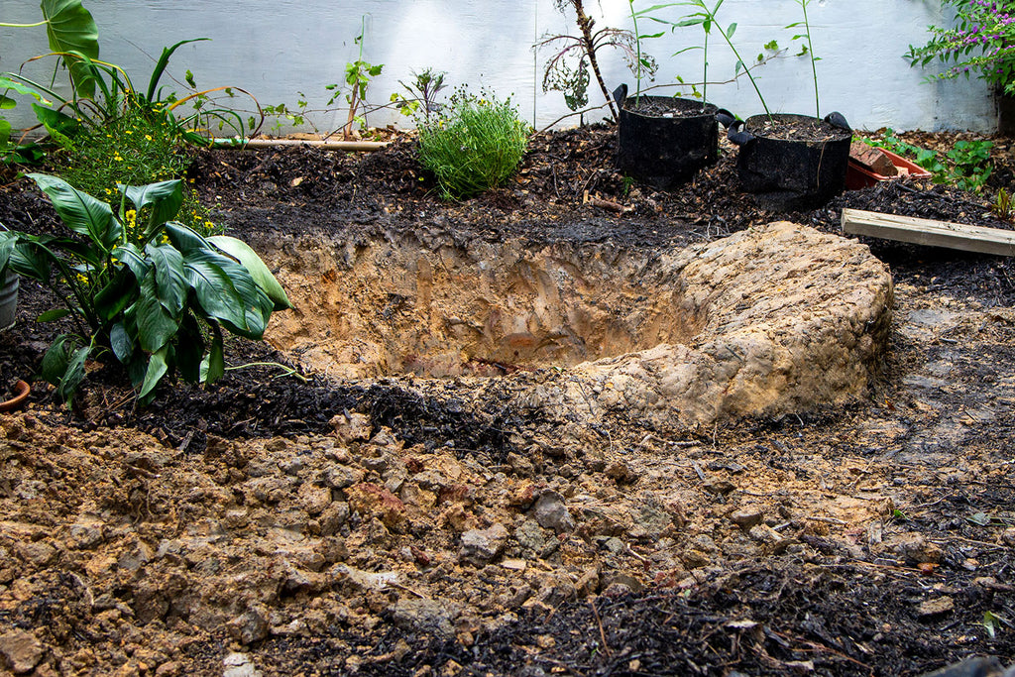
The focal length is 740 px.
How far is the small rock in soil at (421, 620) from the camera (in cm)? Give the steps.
Opposite edges: (392, 608), (453, 621)
Real size ≈ 17.7 cm
Apparent size = √((453 - 392)² + (621 - 608)²) = 62 px
Depth = focal length × real size / apparent size = 740 × 17.7 / 62 = 211.3 cm
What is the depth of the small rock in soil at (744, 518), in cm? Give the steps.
Opposite edges: (729, 518), (763, 518)
Real size ≈ 11.3 cm
Apparent size = 763 - 729 = 34 px
Depth = focal length × real size / apparent size = 740 × 11.3 / 34 = 245.9 cm
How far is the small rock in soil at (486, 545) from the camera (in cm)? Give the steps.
Opposite edges: (461, 535), (508, 535)
Real size ≈ 15.6 cm
Apparent size = 508 - 461 = 47 px
Depth = focal length × real size / apparent size = 740 × 15.6 / 47 = 245.6 cm
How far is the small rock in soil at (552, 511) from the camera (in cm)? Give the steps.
Opposite edges: (544, 490), (565, 532)
Real size ≈ 16.6 cm
Apparent size = √((565 - 544)² + (532 - 490)²) = 47 px
Depth = focal length × real size / apparent size = 740 × 16.6 / 47 = 261.4 cm
